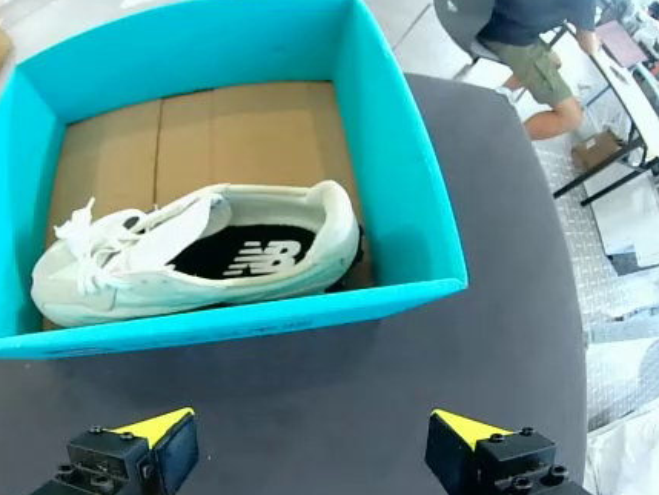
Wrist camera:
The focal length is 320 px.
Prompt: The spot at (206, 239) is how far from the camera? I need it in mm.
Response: The camera is 244 mm from the spot at (206, 239).

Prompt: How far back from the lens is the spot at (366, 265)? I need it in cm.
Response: Somewhere near 31.0 cm.

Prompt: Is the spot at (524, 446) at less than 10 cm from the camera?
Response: Yes.

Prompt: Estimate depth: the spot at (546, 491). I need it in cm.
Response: I'd estimate 4.5 cm.

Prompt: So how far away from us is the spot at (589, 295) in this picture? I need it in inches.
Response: 51.7 in or so.

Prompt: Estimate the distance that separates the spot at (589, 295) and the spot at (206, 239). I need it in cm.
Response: 184.9 cm

